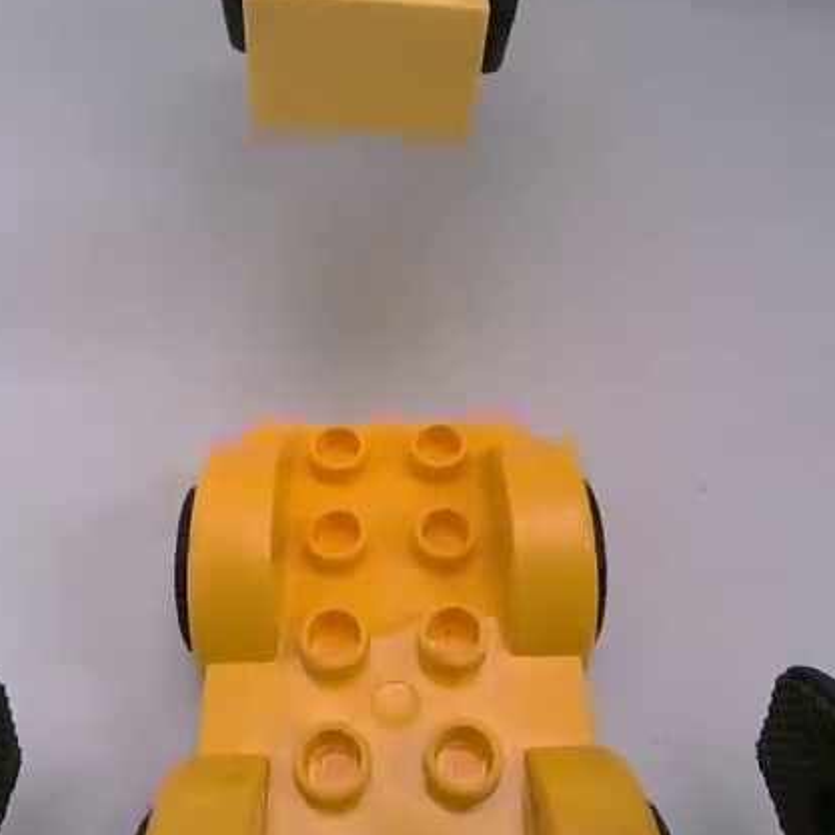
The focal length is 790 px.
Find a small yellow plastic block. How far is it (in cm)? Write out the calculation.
Location: (363, 33)
Edge pixels: (247, 40), (483, 40)
Size in the image = 483 - 247 = 236 px
Physical size ≈ 3.1 cm
Distance = focal length × physical size / size in the image = 790 × 3.1 / 236 = 10.4 cm
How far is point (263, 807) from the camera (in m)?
0.09
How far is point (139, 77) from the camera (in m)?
0.25
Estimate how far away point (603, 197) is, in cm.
21.0
